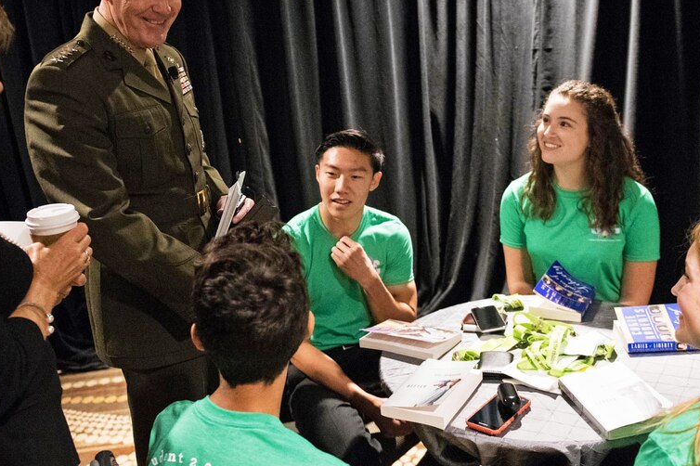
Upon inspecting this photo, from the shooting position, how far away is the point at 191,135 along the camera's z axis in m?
2.09

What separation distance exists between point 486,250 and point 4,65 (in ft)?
9.64

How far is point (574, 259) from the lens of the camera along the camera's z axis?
2517 mm

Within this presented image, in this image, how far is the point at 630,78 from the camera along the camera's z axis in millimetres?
3288

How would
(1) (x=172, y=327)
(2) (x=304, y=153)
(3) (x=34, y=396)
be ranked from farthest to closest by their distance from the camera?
(2) (x=304, y=153) → (1) (x=172, y=327) → (3) (x=34, y=396)

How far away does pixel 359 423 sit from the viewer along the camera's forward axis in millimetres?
2035

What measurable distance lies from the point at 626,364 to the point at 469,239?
2.42 metres

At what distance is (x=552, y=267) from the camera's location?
2236 mm

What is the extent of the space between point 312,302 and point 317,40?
216cm

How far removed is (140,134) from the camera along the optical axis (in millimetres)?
1906

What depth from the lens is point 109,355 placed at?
6.75 feet

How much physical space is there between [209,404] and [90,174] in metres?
0.83

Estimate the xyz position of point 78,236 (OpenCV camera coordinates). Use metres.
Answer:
(-0.55, 0.01, 1.42)

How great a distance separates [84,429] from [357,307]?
1.67 meters

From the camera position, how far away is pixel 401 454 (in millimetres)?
2225

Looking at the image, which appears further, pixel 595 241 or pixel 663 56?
pixel 663 56

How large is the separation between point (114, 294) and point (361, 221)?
916 millimetres

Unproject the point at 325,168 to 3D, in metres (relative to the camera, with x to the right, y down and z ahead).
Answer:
(-0.09, -0.23, 2.46)

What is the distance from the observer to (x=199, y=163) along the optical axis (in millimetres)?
2114

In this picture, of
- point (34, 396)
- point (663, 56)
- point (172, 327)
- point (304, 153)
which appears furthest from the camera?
point (304, 153)

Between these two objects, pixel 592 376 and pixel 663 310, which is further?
pixel 663 310

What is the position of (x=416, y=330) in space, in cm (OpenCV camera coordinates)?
(20, 29, 204)

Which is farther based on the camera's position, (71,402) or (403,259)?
(71,402)
